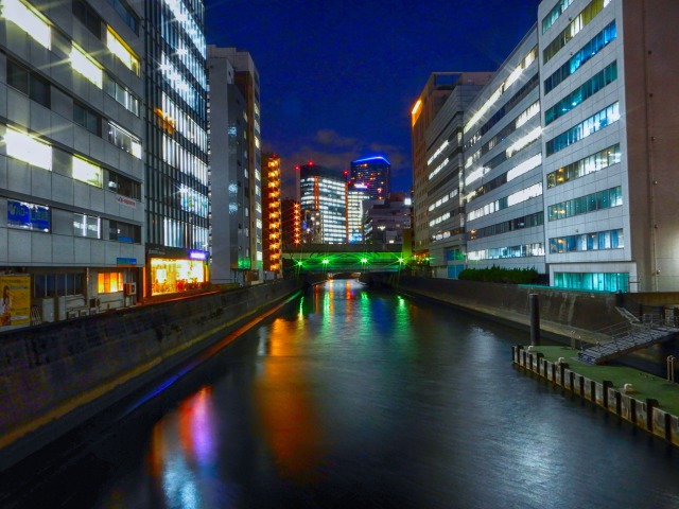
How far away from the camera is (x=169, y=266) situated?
65.0 metres

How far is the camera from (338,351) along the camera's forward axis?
3284 centimetres

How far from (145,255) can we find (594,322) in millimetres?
43673

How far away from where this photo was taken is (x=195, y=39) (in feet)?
250

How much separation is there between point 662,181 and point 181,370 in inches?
1551

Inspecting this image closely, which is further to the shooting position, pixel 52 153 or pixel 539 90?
pixel 539 90

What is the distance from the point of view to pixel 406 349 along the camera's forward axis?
33.4 metres

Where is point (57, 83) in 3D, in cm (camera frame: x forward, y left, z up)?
(3419, 1858, 1130)

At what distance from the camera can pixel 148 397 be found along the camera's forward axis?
66.7 ft

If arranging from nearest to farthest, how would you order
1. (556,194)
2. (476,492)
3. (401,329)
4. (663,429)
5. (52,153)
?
(476,492)
(663,429)
(52,153)
(401,329)
(556,194)

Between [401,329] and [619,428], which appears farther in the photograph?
[401,329]

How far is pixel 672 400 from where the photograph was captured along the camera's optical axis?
54.9ft

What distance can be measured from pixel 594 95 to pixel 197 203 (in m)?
52.1

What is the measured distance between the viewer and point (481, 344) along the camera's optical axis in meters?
35.2

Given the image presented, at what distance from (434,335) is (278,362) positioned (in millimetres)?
15950

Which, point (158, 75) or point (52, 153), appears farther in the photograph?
point (158, 75)

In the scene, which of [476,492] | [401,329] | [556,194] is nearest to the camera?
[476,492]

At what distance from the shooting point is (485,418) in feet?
57.7

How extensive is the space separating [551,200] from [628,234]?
53.4 ft

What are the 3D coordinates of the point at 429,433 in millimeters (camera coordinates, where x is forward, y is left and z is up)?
(15906, -2751, -5485)

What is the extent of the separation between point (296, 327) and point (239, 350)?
1417 centimetres

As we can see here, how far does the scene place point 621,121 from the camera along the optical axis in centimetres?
4256

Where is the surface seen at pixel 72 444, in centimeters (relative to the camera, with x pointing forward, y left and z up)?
(1461, 752, -537)
